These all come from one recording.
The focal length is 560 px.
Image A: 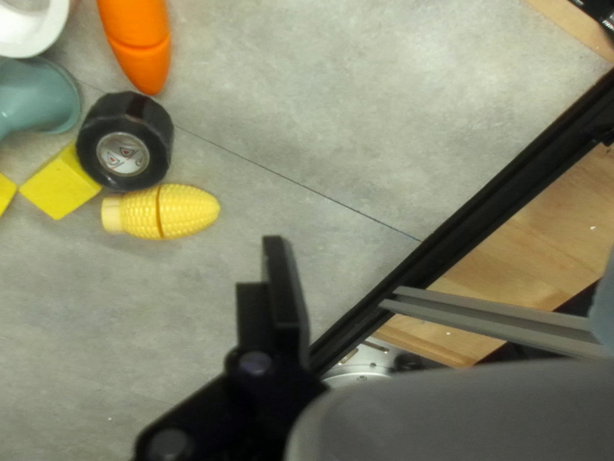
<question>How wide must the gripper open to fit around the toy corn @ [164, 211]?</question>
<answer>3.6 cm</answer>
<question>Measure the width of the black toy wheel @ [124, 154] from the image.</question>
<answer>5.4 cm</answer>
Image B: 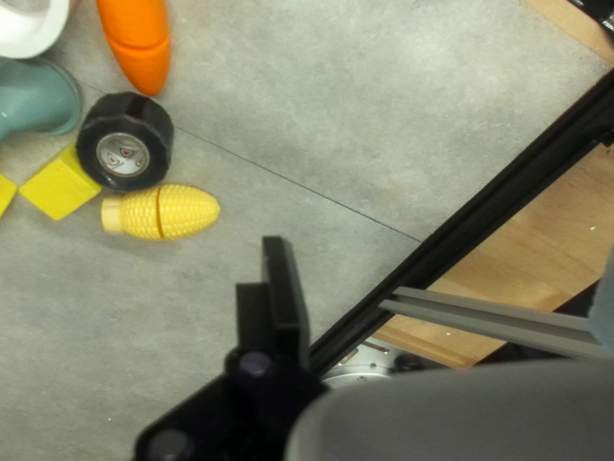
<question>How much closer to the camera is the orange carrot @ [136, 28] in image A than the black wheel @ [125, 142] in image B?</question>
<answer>4.4 cm</answer>
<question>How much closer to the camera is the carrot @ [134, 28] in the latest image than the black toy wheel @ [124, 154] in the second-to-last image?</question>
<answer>6.0 cm</answer>
